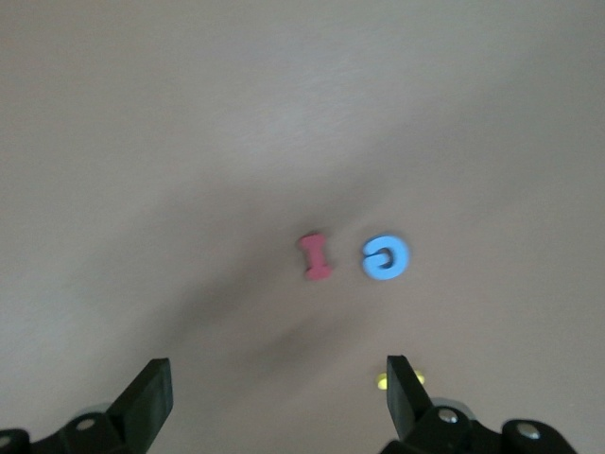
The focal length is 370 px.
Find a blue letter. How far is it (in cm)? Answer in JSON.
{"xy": [383, 265], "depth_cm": 26.3}
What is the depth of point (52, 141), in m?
0.238
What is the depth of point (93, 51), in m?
0.231
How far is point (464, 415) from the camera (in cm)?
10.5
